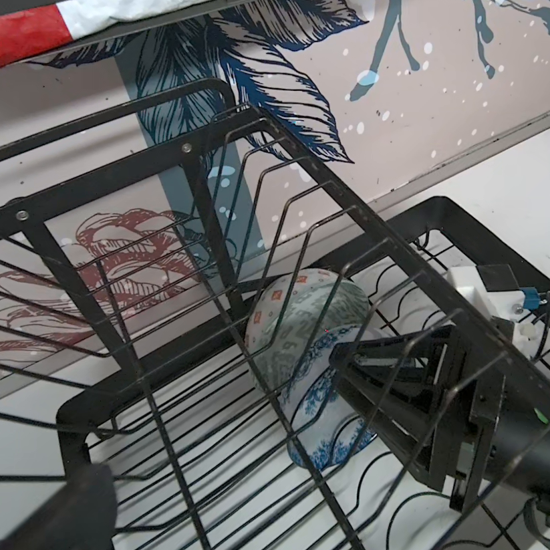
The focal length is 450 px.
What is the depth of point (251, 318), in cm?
37.7
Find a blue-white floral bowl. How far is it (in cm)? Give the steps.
Position in the image: (331, 438)
Opposite edges: (316, 338), (334, 466)
Apparent span = sqrt((334 - 316)**2 + (466 - 338)**2) = 129 px
Real span ~ 10.7 cm
Depth = focal length * real span / apparent span = 450 * 10.7 / 129 = 37.3 cm
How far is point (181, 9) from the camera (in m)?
0.227
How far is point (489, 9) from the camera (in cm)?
55.8
